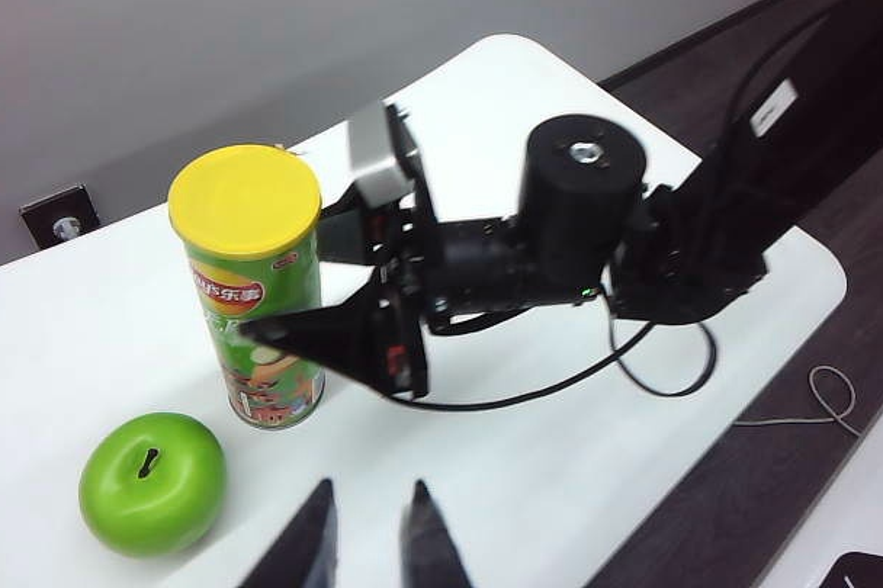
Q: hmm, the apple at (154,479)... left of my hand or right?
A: left
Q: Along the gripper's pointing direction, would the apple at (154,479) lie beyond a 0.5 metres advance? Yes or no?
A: No
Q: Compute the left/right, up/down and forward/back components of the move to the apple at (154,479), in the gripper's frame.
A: 0.152 metres left, 0.221 metres down, 0.197 metres forward
